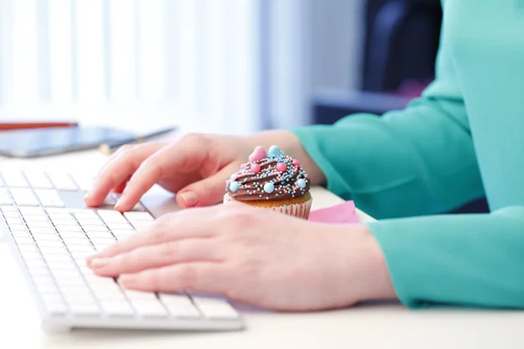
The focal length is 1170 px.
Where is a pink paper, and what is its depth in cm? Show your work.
Location: (336, 214)
Opposite edges: (309, 216), (355, 212)
Apparent size = sqrt((355 - 309)^2 + (216 - 212)^2) = 46 px
Real size ≈ 2.6 cm
Depth = focal length * real size / apparent size = 1170 * 2.6 / 46 = 66.1 cm
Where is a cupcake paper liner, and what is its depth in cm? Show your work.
Location: (286, 209)
Opposite edges: (224, 200), (310, 210)
Apparent size = sqrt((310 - 224)^2 + (210 - 200)^2) = 87 px
Real size ≈ 4.7 cm
Depth = focal length * real size / apparent size = 1170 * 4.7 / 87 = 63.2 cm
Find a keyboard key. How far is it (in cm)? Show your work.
Location: (216, 308)
Opposite edges: (193, 300), (237, 316)
Apparent size = sqrt((237 - 193)^2 + (316 - 300)^2) = 47 px
Real size ≈ 2.0 cm
Depth = focal length * real size / apparent size = 1170 * 2.0 / 47 = 49.8 cm
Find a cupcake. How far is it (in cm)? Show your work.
Location: (271, 183)
Opposite edges: (231, 174), (310, 194)
Apparent size = sqrt((310 - 231)^2 + (194 - 174)^2) = 81 px
Real size ≈ 4.3 cm
Depth = focal length * real size / apparent size = 1170 * 4.3 / 81 = 62.1 cm
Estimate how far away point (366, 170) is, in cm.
76.4
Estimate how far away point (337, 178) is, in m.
0.743
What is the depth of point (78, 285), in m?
0.506
